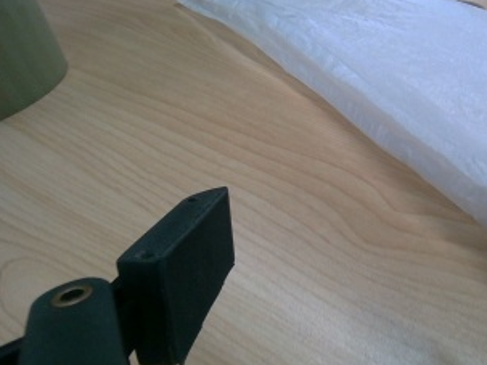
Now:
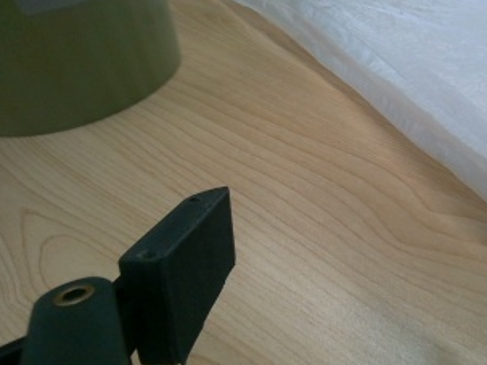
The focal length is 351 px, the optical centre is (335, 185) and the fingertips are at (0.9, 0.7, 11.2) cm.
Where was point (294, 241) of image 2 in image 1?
[263, 249]
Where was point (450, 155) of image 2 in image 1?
[414, 155]
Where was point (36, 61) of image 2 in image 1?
out of view
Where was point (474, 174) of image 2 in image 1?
[437, 173]
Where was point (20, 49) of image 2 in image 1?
out of view
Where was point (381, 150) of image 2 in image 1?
[347, 154]
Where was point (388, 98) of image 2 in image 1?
[352, 102]
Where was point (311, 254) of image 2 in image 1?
[279, 261]
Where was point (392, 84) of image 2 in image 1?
[355, 88]
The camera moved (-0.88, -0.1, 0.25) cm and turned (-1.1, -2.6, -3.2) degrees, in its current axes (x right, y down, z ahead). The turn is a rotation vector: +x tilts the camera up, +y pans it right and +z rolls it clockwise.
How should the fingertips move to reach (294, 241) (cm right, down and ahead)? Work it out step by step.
In image 1: (263, 249)
Lens distortion: small
Without the rotation = (263, 249) rotated by (1.1, 2.6, 3.2) degrees = (276, 238)
Parallax in x = 276 - 294 = -18 px
Pixels from centre = 276 - 335 = -59 px
Depth = (focal length * move right - pixels from centre * move ahead) / parallax = (351 * (-0.88) - (-59) * 0.25) / (-18) = (-308.88 - (-14.75)) / (-18) = -294.13 / (-18) = 16.3 cm
Right of the camera = (x - centre x) * depth / focal length = (294 - 335) * 16.3 / 351 = -1.9 cm
Down from the camera = (y - centre y) * depth / focal length = (241 - 185) * 16.3 / 351 = 2.6 cm
Offset = (right, down, depth) - fingertips = (-1.9, 2.6, 16.3) - (0.9, 0.7, 11.2) = (-2.8, 1.9, 5.1) cm
Between the fingers? no
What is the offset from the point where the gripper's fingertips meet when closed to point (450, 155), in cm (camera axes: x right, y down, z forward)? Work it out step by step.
In image 1: (414, 155)
Lens distortion: small
Without the rotation = (414, 155) rotated by (1.1, 2.6, 3.2) degrees = (433, 153)
Parallax in x = 433 - 450 = -17 px
Pixels from centre = 433 - 335 = 98 px
Depth = (focal length * move right - pixels from centre * move ahead) / parallax = (351 * (-0.88) - 98 * 0.25) / (-17) = (-308.88 - 24.5) / (-17) = -333.38 / (-17) = 19.6 cm
Right of the camera = (x - centre x) * depth / focal length = (450 - 335) * 19.6 / 351 = 6.4 cm
Down from the camera = (y - centre y) * depth / focal length = (155 - 185) * 19.6 / 351 = -1.7 cm
Offset = (right, down, depth) - fingertips = (6.4, -1.7, 19.6) - (0.9, 0.7, 11.2) = (5.5, -2.4, 8.4) cm
Between the fingers? no
